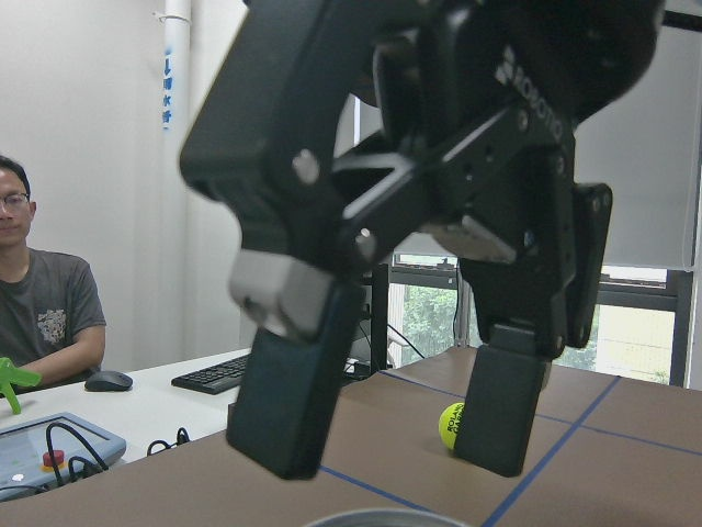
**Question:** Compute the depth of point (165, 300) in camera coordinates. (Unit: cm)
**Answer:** 254.2 centimetres or so.

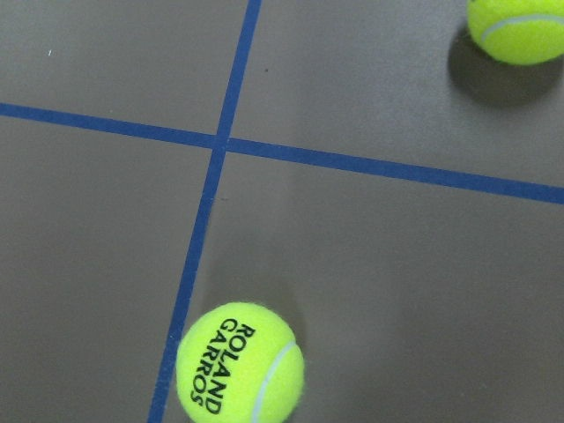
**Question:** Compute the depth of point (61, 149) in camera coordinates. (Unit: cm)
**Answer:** 30.7 centimetres or so.

